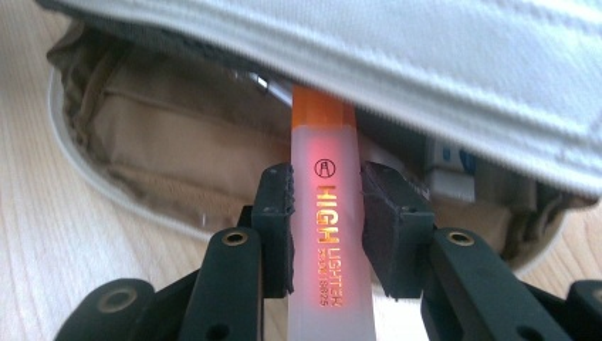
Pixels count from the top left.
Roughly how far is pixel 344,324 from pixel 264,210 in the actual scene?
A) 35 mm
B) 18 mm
A) 35 mm
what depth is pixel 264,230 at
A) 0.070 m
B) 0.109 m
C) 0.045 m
A) 0.070 m
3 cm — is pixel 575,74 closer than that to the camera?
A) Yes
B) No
B) No
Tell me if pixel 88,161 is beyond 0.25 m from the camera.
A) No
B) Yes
A) No
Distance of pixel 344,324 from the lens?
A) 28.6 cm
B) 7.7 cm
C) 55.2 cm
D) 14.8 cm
B) 7.7 cm
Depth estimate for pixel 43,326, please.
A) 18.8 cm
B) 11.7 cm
B) 11.7 cm
